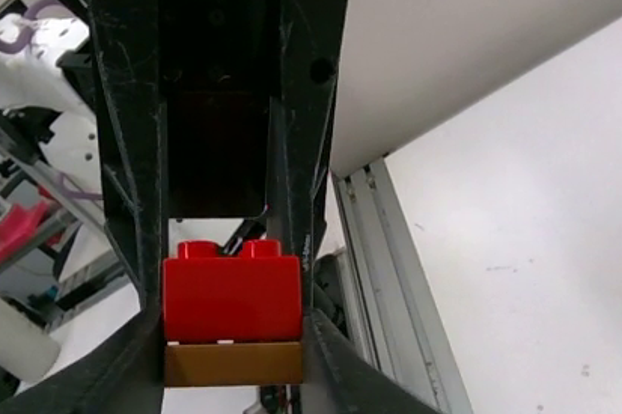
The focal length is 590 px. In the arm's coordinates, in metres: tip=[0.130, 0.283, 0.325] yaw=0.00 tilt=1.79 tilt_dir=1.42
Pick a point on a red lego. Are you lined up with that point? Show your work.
Red lego: pixel (217, 297)
Where the gripper would land if it went straight down: (232, 320)
Gap right in the image ≈ 0.005 m, ignoring height (the point only appears left of the landing spot because of the viewpoint)
Gap up in the image ≈ -0.005 m, ignoring height (the point only appears above the landing spot because of the viewpoint)
Image right, in the arm's axes = (cos(yaw), sin(yaw)) = (cos(0.00), sin(0.00)) = (1.000, 0.000)
Image up, in the arm's axes = (-sin(yaw), cos(yaw)) = (0.000, 1.000)
Move = gap right · image right + gap up · image up = 0.005 · (1.000, 0.000) + (-0.005) · (0.000, 1.000) = (0.005, -0.005) m
Goal = tip + move = (0.130, 0.283) + (0.005, -0.005) = (0.135, 0.278) m
Distance to move = √(0.005² + (-0.005)²) = 0.007 m
Lined up (within 0.02 m)? 0.007 < 0.02, so yes
